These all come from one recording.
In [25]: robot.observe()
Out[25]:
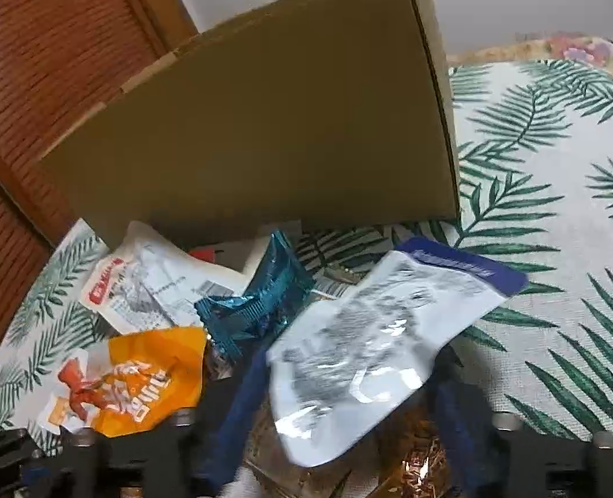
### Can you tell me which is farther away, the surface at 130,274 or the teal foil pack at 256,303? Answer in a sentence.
Of the surface at 130,274 and the teal foil pack at 256,303, the camera is farther from the surface at 130,274.

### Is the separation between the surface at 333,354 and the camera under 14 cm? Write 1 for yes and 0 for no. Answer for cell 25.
1

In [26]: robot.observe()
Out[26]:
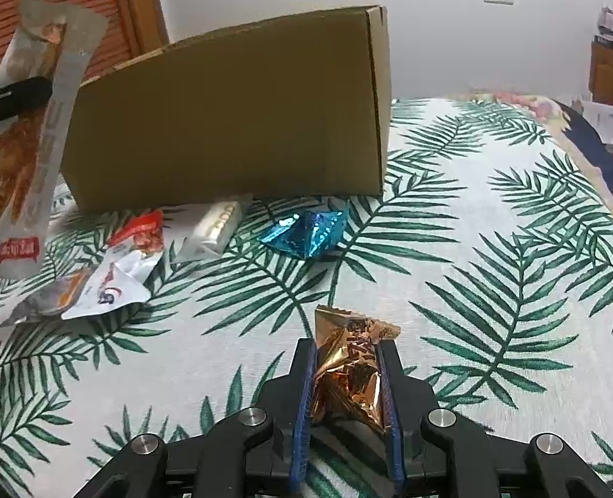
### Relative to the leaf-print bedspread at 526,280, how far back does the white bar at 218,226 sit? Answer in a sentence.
The extra depth of the white bar at 218,226 over the leaf-print bedspread at 526,280 is 6.4 cm.

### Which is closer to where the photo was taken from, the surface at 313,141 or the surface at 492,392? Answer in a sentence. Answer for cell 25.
Between the surface at 313,141 and the surface at 492,392, the one that comes first in depth is the surface at 492,392.

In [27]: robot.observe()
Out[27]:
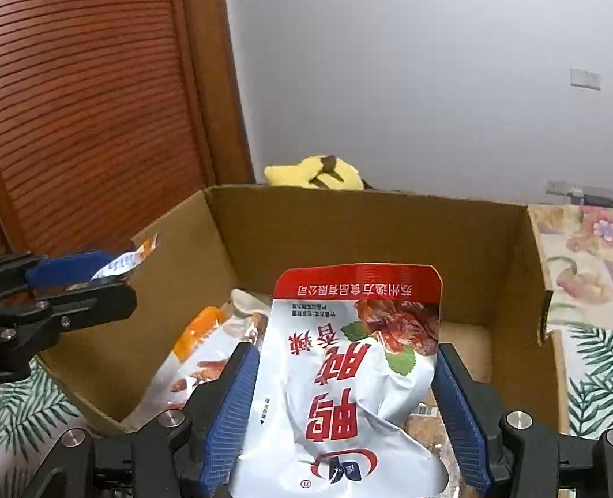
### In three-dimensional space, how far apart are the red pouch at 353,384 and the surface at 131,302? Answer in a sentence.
The straight-line distance between the red pouch at 353,384 and the surface at 131,302 is 11.5 cm.

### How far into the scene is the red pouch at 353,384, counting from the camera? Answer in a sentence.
The red pouch at 353,384 appears at a camera distance of 10.7 cm.

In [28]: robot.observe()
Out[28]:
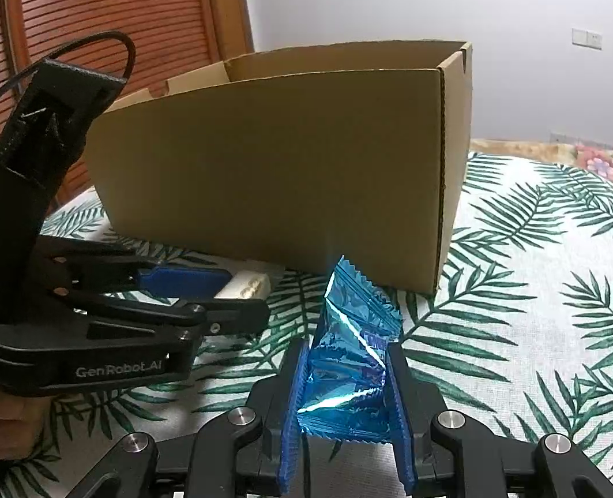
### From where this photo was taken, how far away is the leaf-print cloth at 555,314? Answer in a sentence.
The camera is separated from the leaf-print cloth at 555,314 by 16.0 cm.

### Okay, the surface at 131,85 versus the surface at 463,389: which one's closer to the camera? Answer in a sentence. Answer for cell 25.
Of the surface at 131,85 and the surface at 463,389, the camera is closer to the surface at 463,389.

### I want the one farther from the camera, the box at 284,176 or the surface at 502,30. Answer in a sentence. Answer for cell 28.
Between the box at 284,176 and the surface at 502,30, the object deeper in the scene is the surface at 502,30.

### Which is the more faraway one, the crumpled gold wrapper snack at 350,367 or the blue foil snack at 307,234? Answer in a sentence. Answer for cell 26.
Of the crumpled gold wrapper snack at 350,367 and the blue foil snack at 307,234, the more distant from the viewpoint is the blue foil snack.

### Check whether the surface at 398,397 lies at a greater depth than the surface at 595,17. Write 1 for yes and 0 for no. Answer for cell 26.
0

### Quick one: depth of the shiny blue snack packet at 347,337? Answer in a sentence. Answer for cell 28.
Seen from the camera, the shiny blue snack packet at 347,337 lies at a depth of 11.1 cm.

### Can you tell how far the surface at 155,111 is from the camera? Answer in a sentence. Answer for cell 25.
Relative to the camera, the surface at 155,111 sits at a depth of 16.6 cm.

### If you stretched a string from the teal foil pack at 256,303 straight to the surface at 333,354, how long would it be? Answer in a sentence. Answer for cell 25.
The vector from the teal foil pack at 256,303 to the surface at 333,354 has a length of 4.7 cm.

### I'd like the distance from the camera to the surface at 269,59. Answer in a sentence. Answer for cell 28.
The surface at 269,59 appears at a camera distance of 38.8 cm.

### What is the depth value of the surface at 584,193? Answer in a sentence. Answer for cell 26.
The surface at 584,193 has a depth from the camera of 20.3 cm.

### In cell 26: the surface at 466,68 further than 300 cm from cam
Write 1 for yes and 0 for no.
0

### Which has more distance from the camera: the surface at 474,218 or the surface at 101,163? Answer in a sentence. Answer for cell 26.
Of the pair the surface at 101,163 and the surface at 474,218, the one farther out is the surface at 101,163.

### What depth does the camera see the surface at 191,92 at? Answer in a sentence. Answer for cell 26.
The distance between the lens and the surface at 191,92 is 21.3 cm.

